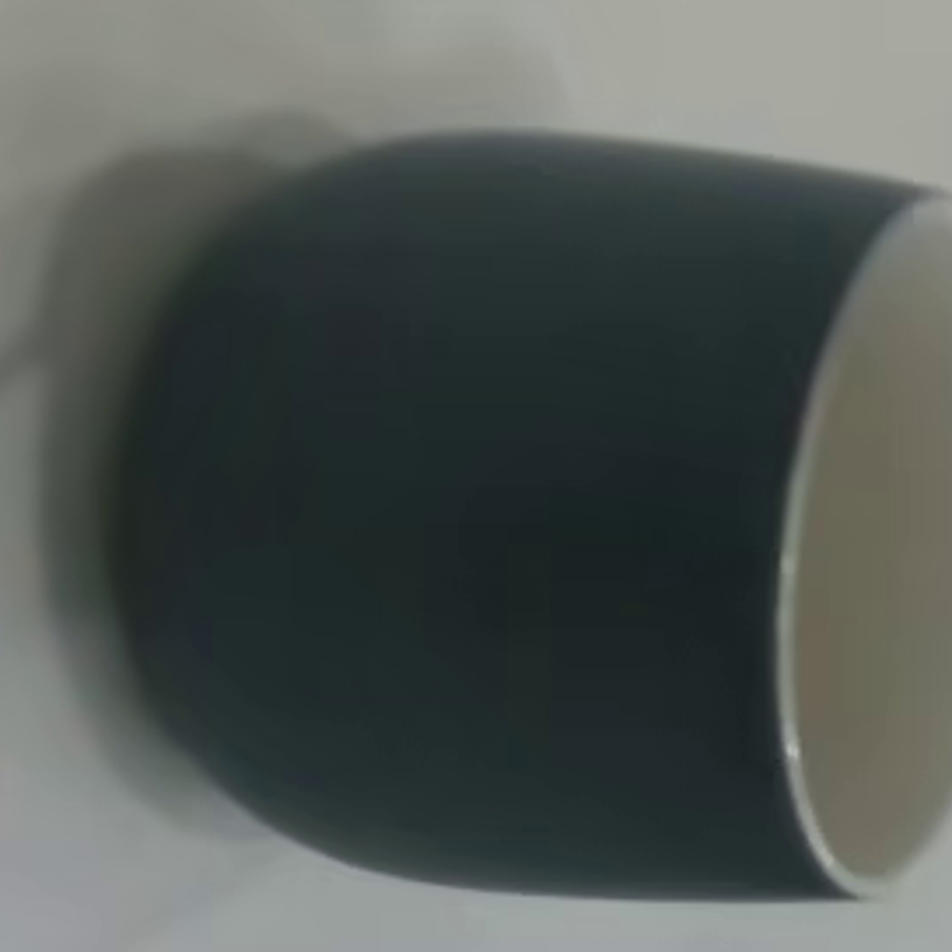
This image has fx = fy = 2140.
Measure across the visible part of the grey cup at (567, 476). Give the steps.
Physical span ≈ 8.9 cm
Edges: (530, 890), (598, 140)
Apparent span = √((598 - 530)² + (890 - 140)²) = 753 px
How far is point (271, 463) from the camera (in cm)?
23.9
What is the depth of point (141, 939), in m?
0.278
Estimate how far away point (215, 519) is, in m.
0.244
